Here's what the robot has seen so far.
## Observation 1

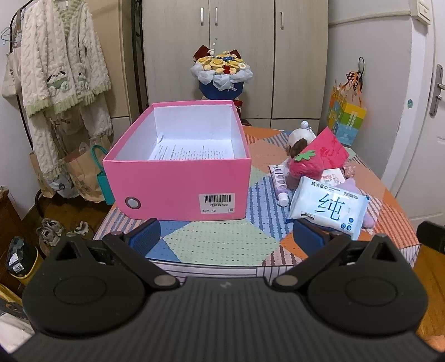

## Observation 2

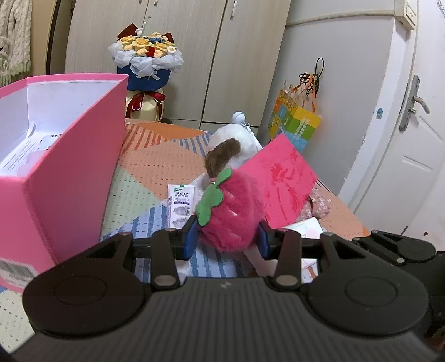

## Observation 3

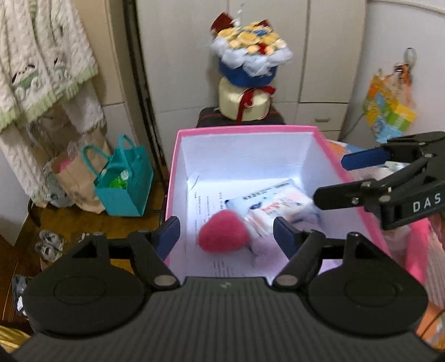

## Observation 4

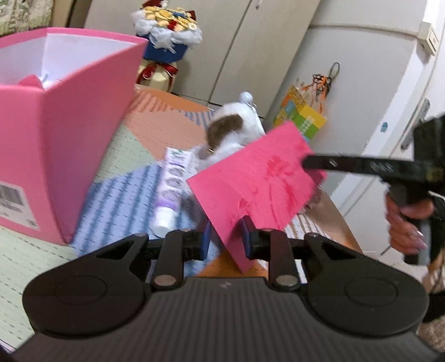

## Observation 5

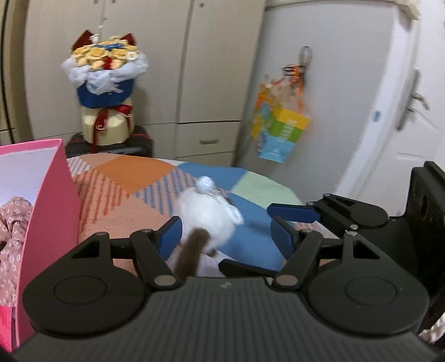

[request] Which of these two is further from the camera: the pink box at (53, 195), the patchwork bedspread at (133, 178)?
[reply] The patchwork bedspread.
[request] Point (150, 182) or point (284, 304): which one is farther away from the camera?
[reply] Point (150, 182).
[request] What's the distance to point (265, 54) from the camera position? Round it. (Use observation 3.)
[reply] 53 centimetres.
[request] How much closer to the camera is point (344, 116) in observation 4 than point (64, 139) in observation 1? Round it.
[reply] 53 centimetres.
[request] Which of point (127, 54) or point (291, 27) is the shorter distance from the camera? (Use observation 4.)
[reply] Point (127, 54).
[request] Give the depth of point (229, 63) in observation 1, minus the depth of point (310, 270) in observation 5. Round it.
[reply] 72 centimetres.
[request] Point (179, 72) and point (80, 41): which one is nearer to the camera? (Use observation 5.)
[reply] Point (80, 41).
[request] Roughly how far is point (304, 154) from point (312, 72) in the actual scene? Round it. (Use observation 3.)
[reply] 74 centimetres.
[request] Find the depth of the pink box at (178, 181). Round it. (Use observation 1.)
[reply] 27 centimetres.
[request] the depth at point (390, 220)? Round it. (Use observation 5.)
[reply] 14 centimetres.
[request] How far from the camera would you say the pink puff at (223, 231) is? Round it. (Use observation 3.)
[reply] 24 centimetres.
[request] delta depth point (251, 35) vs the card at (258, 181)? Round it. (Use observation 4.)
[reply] 64 centimetres.
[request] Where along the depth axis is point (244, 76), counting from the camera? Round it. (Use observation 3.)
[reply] 59 centimetres.
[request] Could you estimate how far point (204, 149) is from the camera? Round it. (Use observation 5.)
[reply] 108 centimetres.
